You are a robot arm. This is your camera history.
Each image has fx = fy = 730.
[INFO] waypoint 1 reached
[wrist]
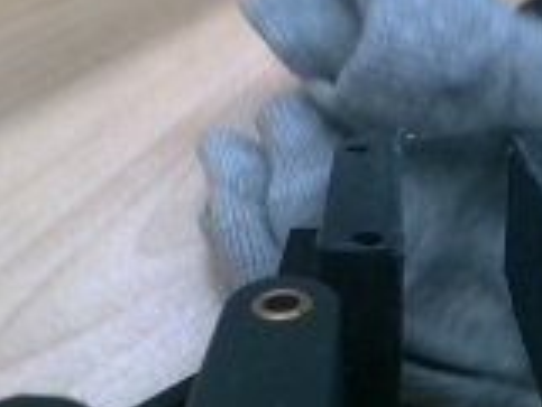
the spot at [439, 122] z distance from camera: 9.2 cm
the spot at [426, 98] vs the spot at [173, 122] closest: the spot at [426, 98]
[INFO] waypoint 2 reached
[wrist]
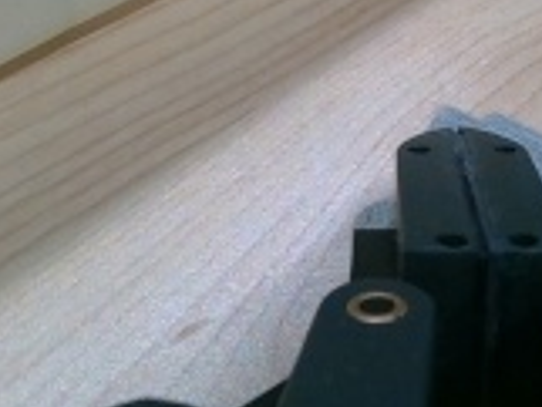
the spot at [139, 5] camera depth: 16.5 cm
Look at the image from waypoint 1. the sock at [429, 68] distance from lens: 8.8 cm
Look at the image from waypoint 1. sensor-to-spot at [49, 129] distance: 15.3 cm
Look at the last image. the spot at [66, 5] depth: 15.0 cm
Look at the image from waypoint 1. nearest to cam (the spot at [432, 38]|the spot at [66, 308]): the spot at [432, 38]
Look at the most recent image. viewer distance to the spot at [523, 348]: 7.7 cm
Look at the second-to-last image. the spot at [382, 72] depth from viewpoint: 9.0 cm
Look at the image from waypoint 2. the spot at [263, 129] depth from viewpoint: 14.6 cm
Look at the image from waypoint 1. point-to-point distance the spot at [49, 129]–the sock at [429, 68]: 9.1 cm
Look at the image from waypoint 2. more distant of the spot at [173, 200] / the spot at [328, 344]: the spot at [173, 200]
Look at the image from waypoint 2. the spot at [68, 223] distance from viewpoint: 13.5 cm
